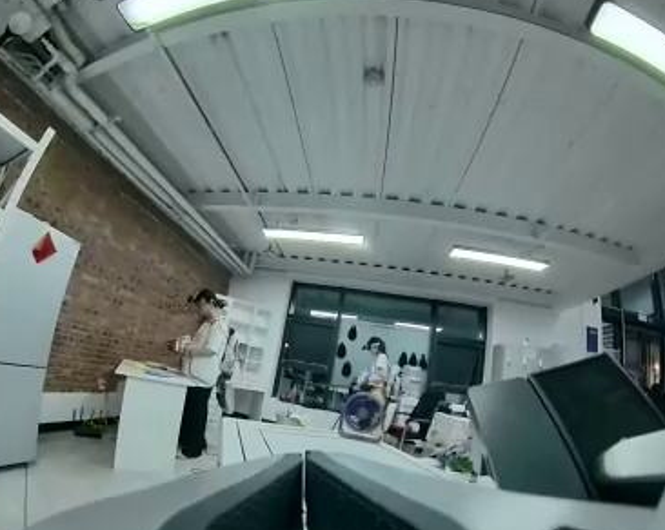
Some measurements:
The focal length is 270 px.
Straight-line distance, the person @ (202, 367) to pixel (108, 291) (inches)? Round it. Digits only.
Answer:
52
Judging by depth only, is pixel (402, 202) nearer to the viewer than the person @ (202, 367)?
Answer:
no
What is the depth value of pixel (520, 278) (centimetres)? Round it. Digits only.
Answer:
418
